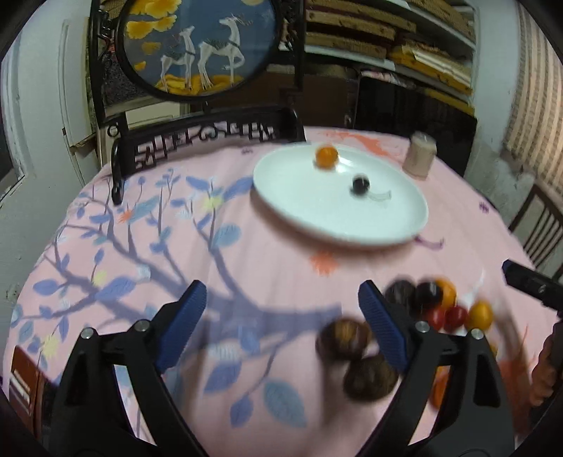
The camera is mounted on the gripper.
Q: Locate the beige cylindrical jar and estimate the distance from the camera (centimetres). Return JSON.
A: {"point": [421, 155], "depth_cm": 36.4}
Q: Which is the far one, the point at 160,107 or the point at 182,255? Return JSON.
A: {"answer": "point at 160,107"}
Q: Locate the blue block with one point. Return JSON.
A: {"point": null}
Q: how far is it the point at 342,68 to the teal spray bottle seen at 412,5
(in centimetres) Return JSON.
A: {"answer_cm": null}
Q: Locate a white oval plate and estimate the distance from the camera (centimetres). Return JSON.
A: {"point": [299, 197], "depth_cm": 29.4}
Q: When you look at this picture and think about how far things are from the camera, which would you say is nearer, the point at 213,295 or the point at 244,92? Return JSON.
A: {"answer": "point at 213,295"}
